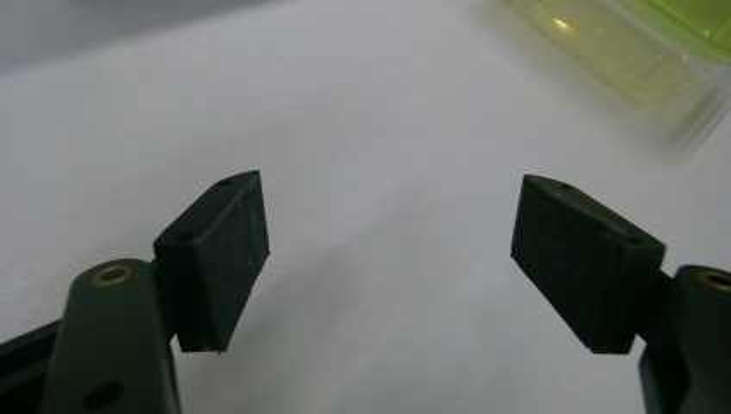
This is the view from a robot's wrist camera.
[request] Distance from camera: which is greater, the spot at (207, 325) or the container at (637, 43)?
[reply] Of the spot at (207, 325) and the container at (637, 43), the one with the larger depth is the container at (637, 43).
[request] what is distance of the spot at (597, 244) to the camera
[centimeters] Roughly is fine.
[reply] The spot at (597, 244) lies at roughly 8 cm from the camera.
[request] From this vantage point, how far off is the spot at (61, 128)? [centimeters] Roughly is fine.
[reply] The spot at (61, 128) lies at roughly 15 cm from the camera.
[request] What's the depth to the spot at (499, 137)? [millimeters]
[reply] The range from the camera to the spot at (499, 137) is 197 mm.
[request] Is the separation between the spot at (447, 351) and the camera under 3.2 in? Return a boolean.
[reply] false
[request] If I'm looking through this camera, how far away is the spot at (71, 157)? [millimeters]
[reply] The spot at (71, 157) appears at a camera distance of 142 mm.
